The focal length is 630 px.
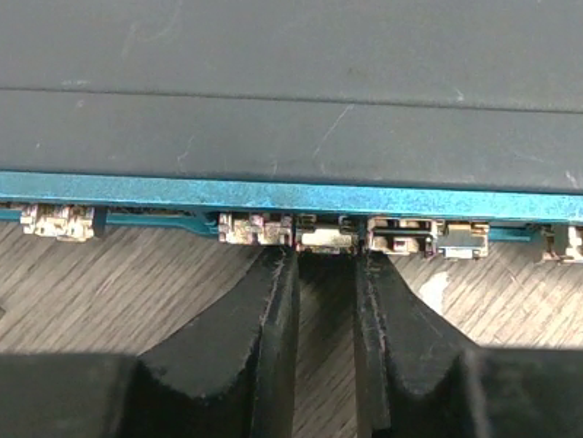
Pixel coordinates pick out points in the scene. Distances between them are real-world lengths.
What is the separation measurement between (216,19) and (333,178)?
0.125ft

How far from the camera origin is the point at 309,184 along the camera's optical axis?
11.3 centimetres

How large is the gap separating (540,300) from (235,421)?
0.114m

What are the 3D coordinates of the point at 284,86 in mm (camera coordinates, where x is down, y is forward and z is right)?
(-25, 116, -1)

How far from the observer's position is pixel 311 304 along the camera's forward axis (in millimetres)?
153

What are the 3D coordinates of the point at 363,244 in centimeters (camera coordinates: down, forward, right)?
(0.5, 12.6, 1.5)

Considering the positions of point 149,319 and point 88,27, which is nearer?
point 88,27

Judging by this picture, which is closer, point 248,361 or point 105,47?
point 248,361

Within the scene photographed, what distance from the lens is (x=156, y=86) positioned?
0.117 meters

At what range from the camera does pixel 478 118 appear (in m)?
0.114

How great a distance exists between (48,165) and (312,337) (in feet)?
0.233

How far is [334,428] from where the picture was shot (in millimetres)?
147

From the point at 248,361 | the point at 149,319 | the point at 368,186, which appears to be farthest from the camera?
the point at 149,319

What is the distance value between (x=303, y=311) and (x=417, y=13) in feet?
0.241

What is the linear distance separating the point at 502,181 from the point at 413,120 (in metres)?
0.020

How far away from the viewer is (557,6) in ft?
0.384

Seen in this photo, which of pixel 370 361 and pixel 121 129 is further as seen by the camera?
pixel 121 129

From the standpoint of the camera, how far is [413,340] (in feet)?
0.279

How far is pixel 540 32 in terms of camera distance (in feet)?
0.381

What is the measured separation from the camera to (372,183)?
113 millimetres

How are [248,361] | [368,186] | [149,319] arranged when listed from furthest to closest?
[149,319] > [368,186] > [248,361]

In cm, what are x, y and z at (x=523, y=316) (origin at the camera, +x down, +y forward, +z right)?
(2.3, 15.0, 5.6)

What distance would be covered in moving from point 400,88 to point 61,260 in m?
0.093
